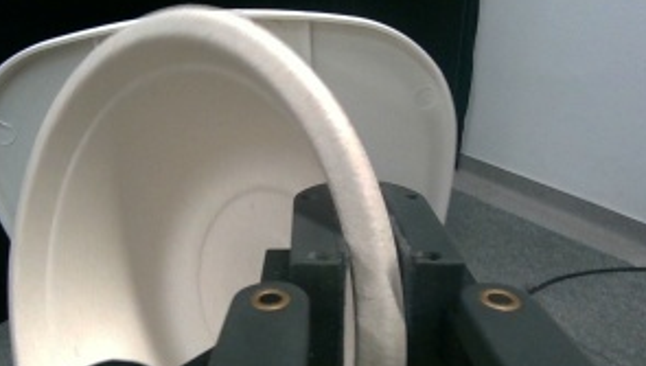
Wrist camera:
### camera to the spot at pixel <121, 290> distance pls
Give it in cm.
18.3cm

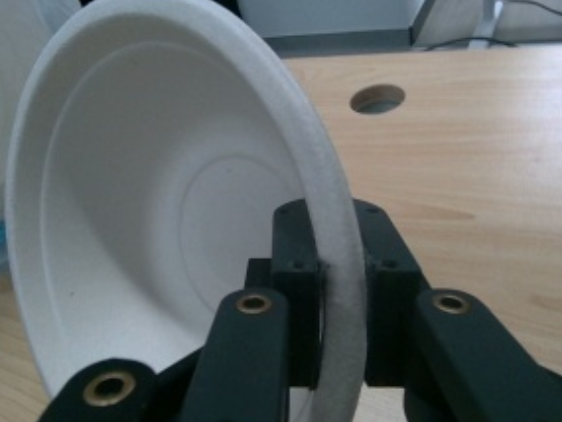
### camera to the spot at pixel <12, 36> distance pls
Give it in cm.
25.9cm

